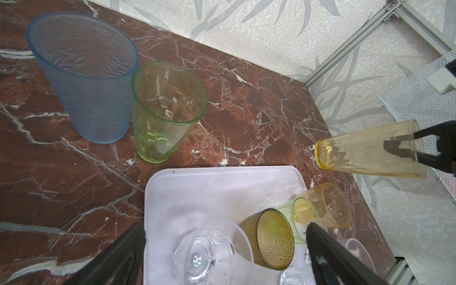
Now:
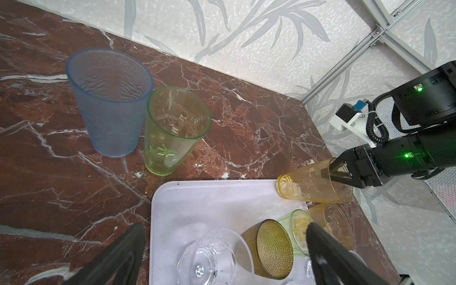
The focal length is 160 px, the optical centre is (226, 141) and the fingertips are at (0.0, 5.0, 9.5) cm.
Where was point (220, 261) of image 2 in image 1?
[218, 251]
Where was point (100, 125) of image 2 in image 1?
[80, 107]
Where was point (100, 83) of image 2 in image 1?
[78, 58]
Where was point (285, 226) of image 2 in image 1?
[286, 215]
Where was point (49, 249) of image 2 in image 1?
[32, 243]
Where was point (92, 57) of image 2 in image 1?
[62, 24]
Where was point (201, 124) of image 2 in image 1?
[196, 106]
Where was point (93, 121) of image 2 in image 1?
[71, 102]
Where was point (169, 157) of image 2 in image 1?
[162, 142]
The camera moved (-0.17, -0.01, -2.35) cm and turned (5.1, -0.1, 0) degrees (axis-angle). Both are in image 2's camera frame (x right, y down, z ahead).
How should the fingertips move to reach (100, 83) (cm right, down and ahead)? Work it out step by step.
Match in image 1: (78, 58)
Lens distortion: small
With the camera's turn undone = (78, 58) rotated by (-5.1, 0.1, 0) degrees = (84, 75)
Parallax in x = 84 - 100 = -16 px
Pixels from centre = 84 - 226 = -142 px
Depth = (focal length * move right - pixels from centre * move ahead) / parallax = (160 * (-0.17) - (-142) * (-2.35)) / (-16) = (-27.2 - 333.7) / (-16) = -360.9 / (-16) = 22.6 cm
Right of the camera ≈ -17.9 cm
Down from the camera ≈ -7.7 cm
Offset = (right, down, depth) - fingertips = (-17.9, -7.7, 22.6) - (0.0, 5.0, 9.5) = (-17.9, -12.7, 13.1) cm
If I closed now, would that point be between the fingertips? no
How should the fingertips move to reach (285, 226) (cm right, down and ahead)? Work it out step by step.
Match in image 1: (286, 215)
Lens distortion: small
With the camera's turn undone = (286, 215) rotated by (-5.1, 0.1, 0) degrees = (289, 233)
Parallax in y = 233 - 226 = 7 px, too small to triangulate
Depth by eye ≈ 28.9 cm
Right of the camera ≈ 10.6 cm
Down from the camera ≈ 14.3 cm
Offset = (right, down, depth) - fingertips = (10.6, 14.3, 28.9) - (0.0, 5.0, 9.5) = (10.6, 9.3, 19.4) cm
If I closed now, would that point be between the fingertips? no
